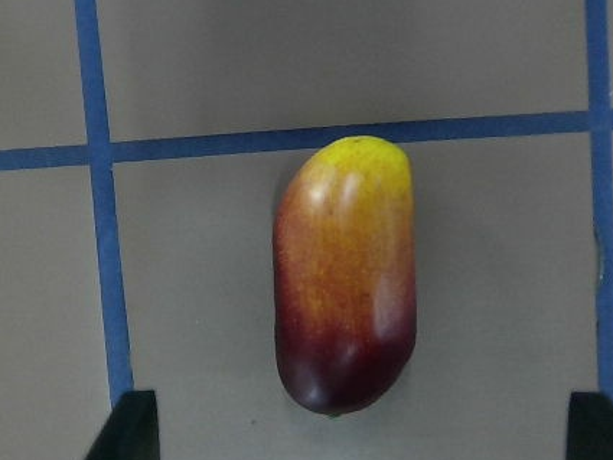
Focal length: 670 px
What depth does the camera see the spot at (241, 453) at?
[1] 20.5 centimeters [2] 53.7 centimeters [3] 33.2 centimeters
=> [3]
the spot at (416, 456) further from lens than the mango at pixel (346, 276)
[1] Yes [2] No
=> [1]
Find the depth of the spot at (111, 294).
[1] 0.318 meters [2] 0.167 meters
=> [1]
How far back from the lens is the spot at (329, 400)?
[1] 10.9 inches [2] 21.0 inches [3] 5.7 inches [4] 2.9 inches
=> [1]
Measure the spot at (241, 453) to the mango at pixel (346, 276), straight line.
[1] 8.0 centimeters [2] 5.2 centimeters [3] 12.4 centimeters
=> [3]
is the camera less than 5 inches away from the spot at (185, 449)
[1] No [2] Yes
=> [1]
